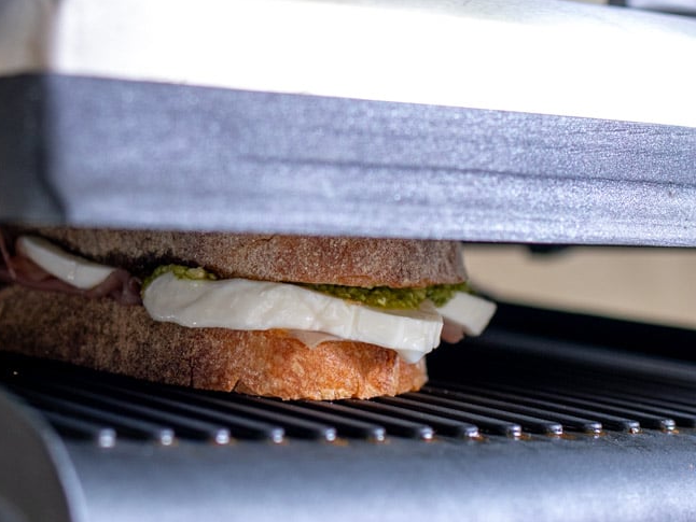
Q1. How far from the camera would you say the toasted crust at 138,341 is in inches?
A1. Maybe 20.8 inches.

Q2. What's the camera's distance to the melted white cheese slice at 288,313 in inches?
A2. Around 20.1 inches.

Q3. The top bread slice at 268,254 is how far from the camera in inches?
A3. 20.0 inches from the camera.

